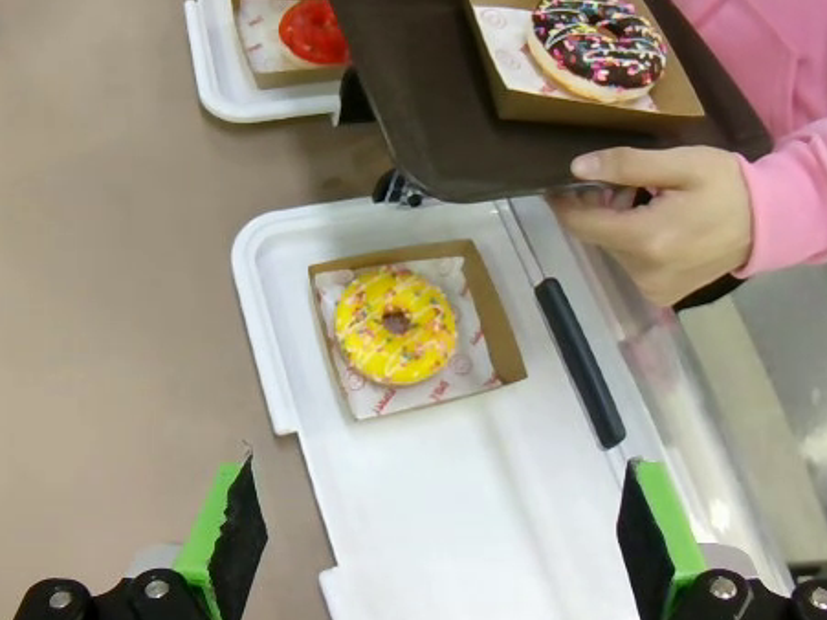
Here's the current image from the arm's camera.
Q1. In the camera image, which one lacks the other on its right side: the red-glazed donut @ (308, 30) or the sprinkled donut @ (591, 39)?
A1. the sprinkled donut

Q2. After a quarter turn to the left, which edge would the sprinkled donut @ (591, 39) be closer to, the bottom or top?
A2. top

